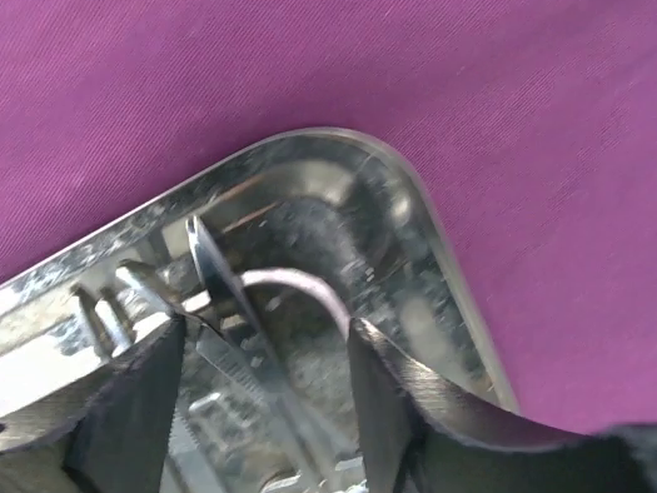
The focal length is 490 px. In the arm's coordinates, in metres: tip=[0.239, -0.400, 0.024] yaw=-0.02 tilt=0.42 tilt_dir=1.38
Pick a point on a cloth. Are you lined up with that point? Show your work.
Cloth: at (66, 78)
Spot straight below the gripper: (265, 316)
Gap right in the image ≈ -0.048 m
Gap up in the image ≈ 0.071 m
Image right, in the arm's axes = (cos(yaw), sin(yaw)) = (cos(-0.02), sin(-0.02)) = (1.000, -0.020)
Image up, in the arm's axes = (-sin(yaw), cos(yaw)) = (0.020, 1.000)
Move = gap right × image right + gap up × image up = -0.048 × (1.000, -0.020) + 0.071 × (0.020, 1.000) = (-0.047, 0.072) m
New position = tip + move = (0.239, -0.400) + (-0.047, 0.072) = (0.192, -0.328) m
Distance to move = √((-0.047)² + 0.072²) = 0.086 m
Lined up (within 0.02 m)? 0.086 ≥ 0.02, so no
